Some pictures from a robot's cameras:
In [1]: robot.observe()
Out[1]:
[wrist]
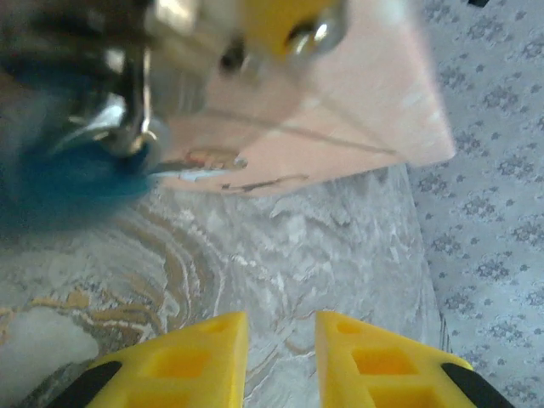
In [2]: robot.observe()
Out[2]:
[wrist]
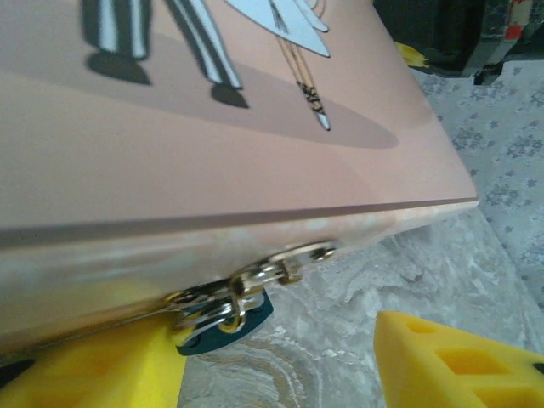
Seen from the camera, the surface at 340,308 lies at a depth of 7.1 in.
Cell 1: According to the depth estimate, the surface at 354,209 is 11.2 in from the camera.
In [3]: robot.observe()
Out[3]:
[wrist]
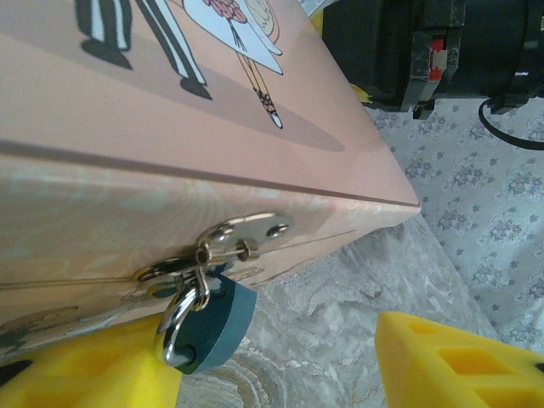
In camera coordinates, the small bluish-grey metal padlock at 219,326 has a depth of 2.7 in.
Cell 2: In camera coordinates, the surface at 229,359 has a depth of 4.8 in.
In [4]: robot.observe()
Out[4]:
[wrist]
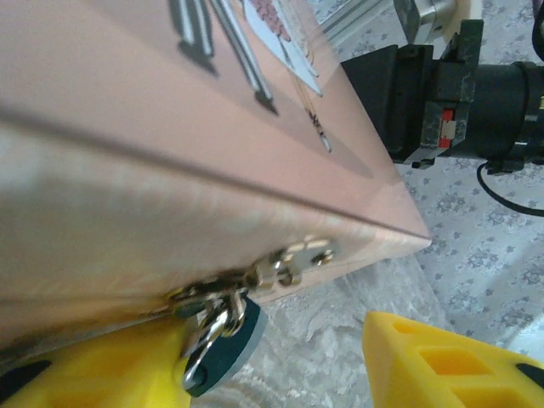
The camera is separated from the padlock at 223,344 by 3.5 in.
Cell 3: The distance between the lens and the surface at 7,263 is 1.6 in.
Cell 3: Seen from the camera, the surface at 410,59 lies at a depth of 6.7 in.
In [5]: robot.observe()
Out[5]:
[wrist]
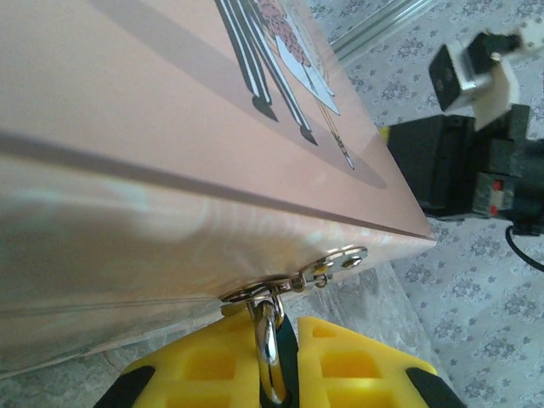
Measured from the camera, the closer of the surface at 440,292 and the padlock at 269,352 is the padlock at 269,352.
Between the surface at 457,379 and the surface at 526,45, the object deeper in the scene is the surface at 457,379.
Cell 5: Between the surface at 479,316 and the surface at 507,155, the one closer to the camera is the surface at 507,155.
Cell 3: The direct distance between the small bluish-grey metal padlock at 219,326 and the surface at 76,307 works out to 1.2 in.
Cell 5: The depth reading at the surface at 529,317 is 23.0 in.
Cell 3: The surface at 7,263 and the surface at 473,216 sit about 27.2 in from each other.
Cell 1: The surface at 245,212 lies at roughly 5.9 in from the camera.
